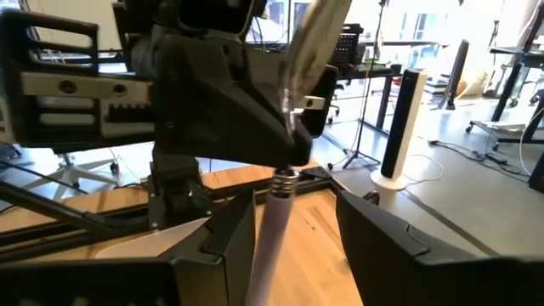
Of the two, the spot at pixel (108, 28) and the spot at pixel (49, 69), which one is farther back?
the spot at pixel (108, 28)
distance the spot at pixel (410, 150) and the spot at pixel (358, 265)
around 10.3 ft
How far off is the spot at pixel (110, 97) from whoever took this picture?
around 0.4 ft
Is the spot at pixel (358, 265) further back in the scene than the spot at pixel (410, 150)?
no
